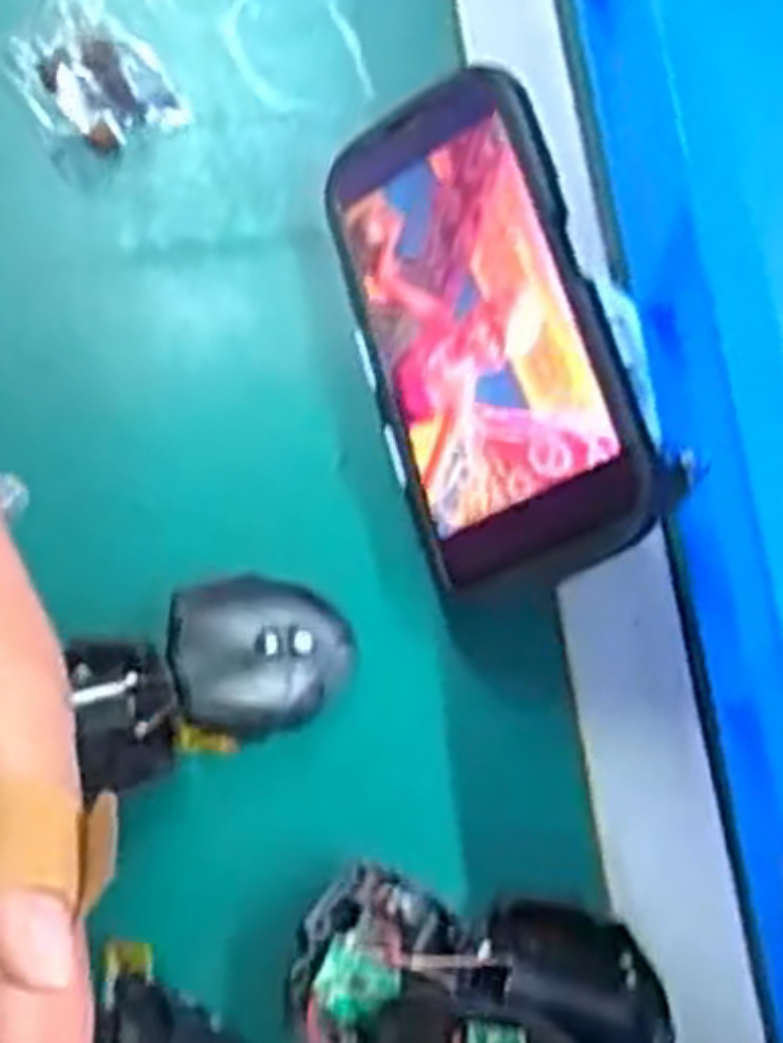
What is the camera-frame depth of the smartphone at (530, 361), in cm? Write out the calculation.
Edges: (384, 116), (583, 570)
True size across the view: about 16.4 cm
Size in pixels = sqrt((583 - 384)^2 + (570 - 116)^2) = 496 px
Focal length: about 1410 px
Depth = focal length * true size / size in pixels = 1410 * 16.4 / 496 = 46.6 cm
